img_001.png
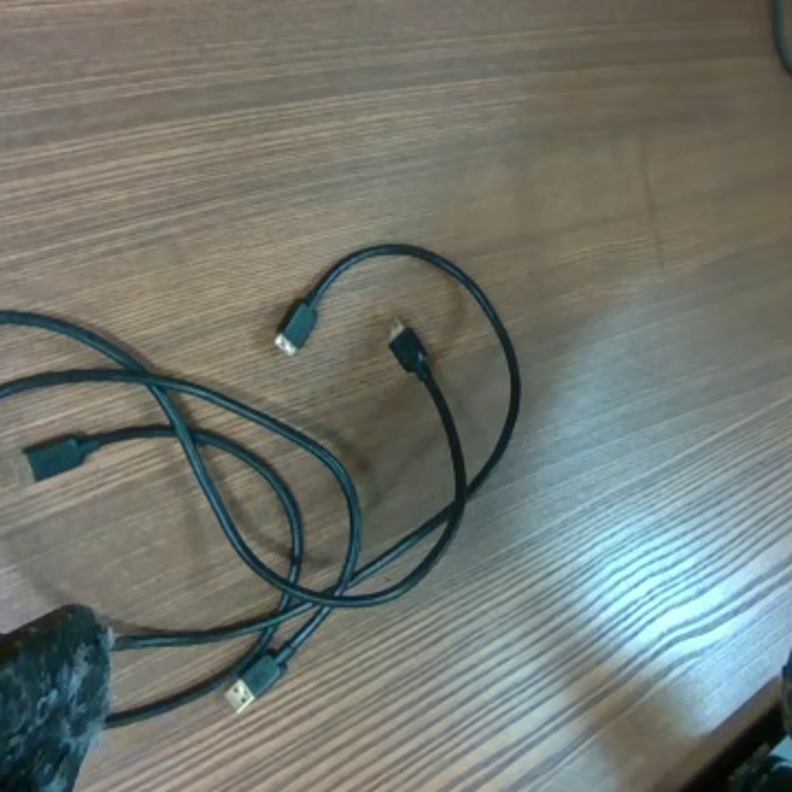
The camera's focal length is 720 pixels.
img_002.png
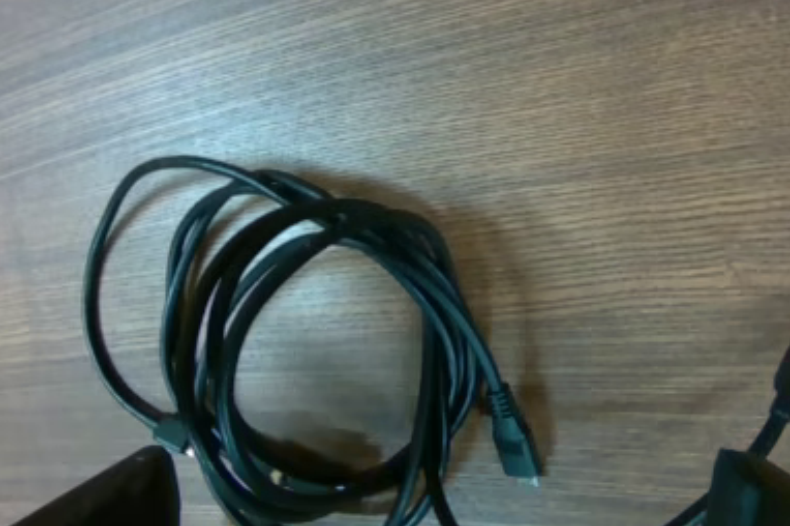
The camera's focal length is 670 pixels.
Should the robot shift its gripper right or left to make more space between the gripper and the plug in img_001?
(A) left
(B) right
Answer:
B
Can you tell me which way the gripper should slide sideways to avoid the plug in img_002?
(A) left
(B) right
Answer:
A
